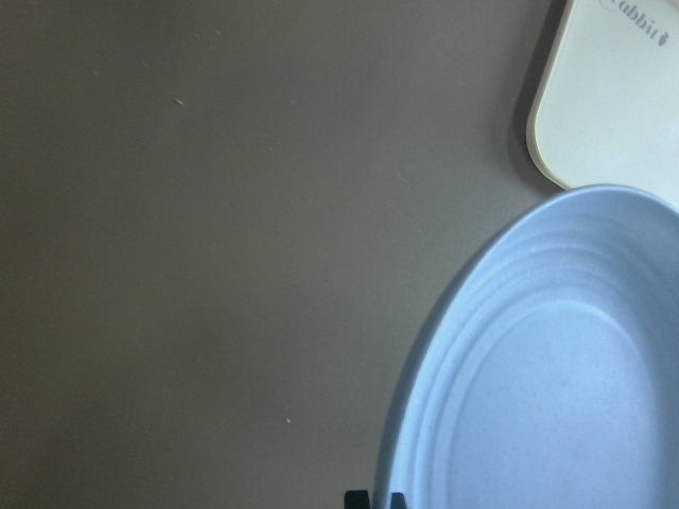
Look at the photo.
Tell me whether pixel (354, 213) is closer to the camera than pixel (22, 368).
no

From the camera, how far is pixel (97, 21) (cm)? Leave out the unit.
23.7

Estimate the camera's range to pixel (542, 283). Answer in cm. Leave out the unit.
20.1

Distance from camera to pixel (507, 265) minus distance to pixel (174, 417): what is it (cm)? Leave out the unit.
-5.8

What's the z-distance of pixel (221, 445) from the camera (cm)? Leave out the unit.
25.5

